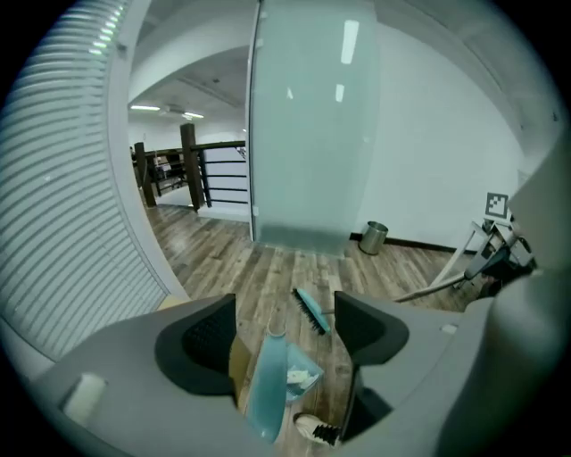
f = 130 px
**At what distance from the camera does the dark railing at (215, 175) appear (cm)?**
roughly 160.8 centimeters

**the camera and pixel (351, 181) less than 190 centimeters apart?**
yes

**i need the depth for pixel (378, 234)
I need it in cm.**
roughly 117.3 centimeters

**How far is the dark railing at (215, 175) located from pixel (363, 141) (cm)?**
roughly 170.9 centimeters

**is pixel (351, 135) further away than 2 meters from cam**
no

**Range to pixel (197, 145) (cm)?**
roughly 137.0 centimeters

